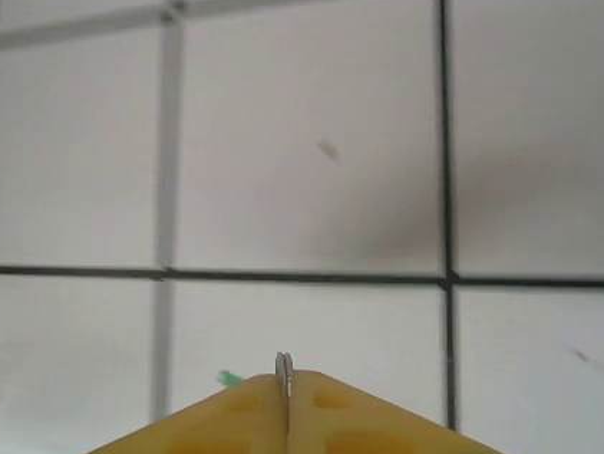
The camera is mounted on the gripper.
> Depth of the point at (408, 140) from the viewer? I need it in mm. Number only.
181
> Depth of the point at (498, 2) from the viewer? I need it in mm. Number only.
174
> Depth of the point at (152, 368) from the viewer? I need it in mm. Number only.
204
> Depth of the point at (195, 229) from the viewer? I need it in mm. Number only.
202
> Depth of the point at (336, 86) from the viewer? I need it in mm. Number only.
189
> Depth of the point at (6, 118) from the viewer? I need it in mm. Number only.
235
